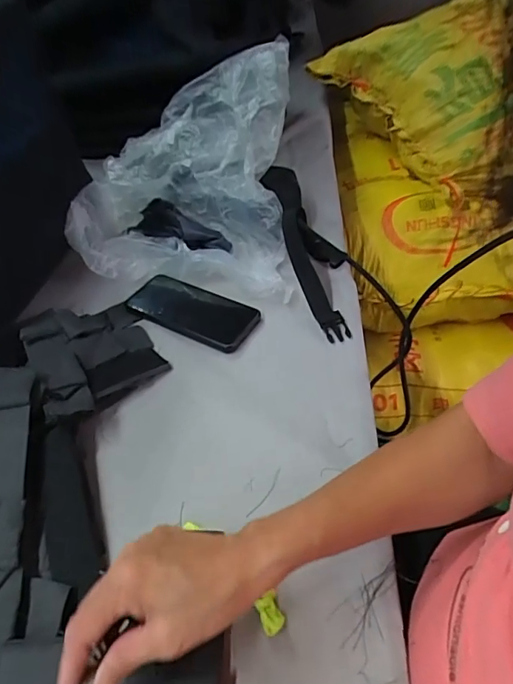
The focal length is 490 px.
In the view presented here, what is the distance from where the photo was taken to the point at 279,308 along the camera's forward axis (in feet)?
2.00

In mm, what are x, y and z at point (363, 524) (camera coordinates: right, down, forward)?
(75, 128, 342)

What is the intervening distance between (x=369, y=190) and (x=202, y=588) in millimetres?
821

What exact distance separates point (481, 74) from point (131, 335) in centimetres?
74.5

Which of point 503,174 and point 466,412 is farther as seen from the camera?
point 503,174

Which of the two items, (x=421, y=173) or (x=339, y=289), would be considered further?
(x=421, y=173)

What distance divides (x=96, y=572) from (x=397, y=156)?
3.073ft

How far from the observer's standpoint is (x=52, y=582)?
38.4cm

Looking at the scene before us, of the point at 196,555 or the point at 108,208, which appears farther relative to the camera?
the point at 108,208

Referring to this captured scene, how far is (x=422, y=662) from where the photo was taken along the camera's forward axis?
336 millimetres

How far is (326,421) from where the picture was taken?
50.1cm

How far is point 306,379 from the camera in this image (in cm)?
54.2

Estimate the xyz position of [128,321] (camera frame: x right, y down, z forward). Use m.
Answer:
(-0.157, -0.025, 0.596)

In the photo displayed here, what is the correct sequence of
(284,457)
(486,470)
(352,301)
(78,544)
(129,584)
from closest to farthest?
(129,584), (486,470), (78,544), (284,457), (352,301)

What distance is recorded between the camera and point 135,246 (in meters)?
0.65

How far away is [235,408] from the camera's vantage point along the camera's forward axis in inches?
20.31

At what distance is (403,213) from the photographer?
0.89m

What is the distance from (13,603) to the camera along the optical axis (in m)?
0.36

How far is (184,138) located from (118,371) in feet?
1.20

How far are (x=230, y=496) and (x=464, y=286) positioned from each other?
0.67 m

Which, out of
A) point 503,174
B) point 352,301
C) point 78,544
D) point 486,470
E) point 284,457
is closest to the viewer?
point 486,470

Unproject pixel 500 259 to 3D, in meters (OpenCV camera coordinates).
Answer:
(0.442, -0.149, 0.882)

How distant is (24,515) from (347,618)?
0.27 meters
